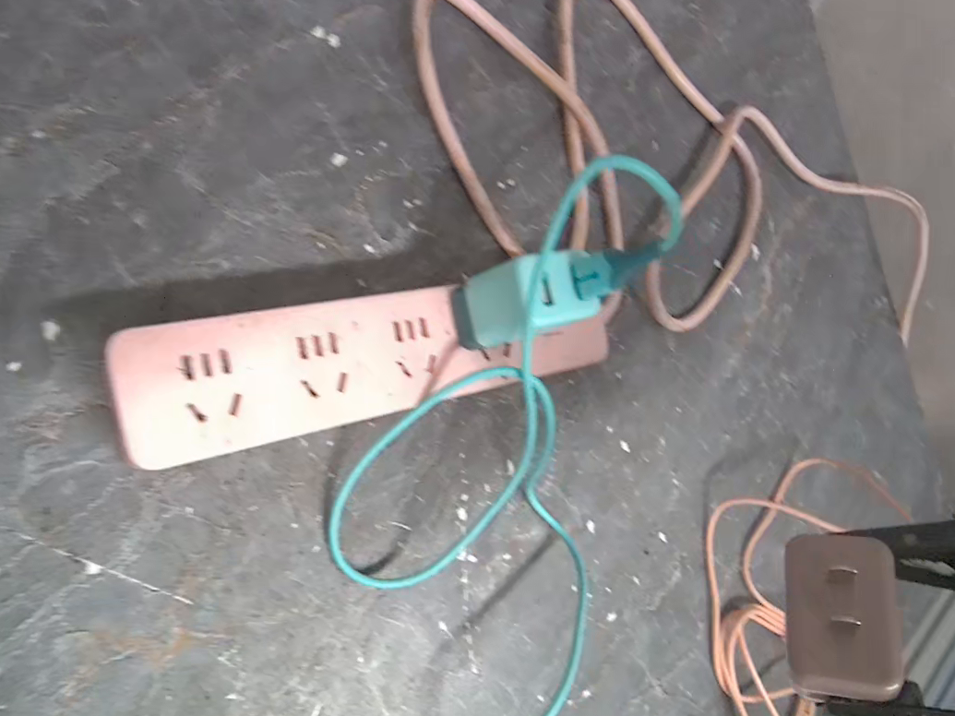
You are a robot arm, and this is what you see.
The longest side of the power strip is approximately 134 mm.
The camera is separated from the power strip by 211 mm.
